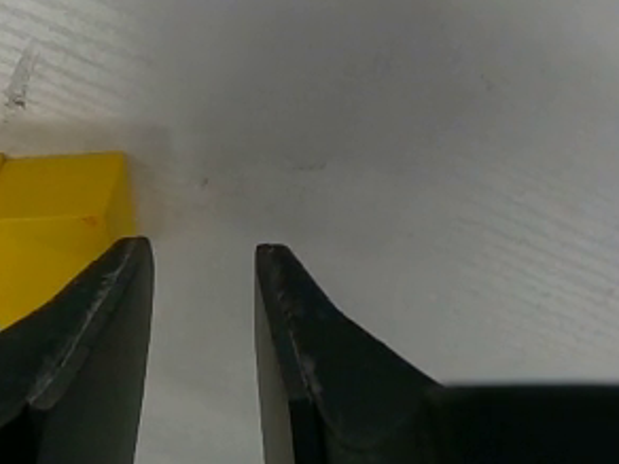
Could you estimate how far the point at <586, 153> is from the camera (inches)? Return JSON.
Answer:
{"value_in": 6.8}
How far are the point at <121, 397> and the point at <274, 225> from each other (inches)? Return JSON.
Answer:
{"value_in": 2.5}
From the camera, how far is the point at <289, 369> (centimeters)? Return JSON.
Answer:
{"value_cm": 9.0}
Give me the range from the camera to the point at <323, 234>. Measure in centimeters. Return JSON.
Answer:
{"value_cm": 17.9}
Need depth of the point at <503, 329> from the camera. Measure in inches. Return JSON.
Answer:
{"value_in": 7.7}
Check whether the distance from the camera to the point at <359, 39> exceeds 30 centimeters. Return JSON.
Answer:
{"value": false}
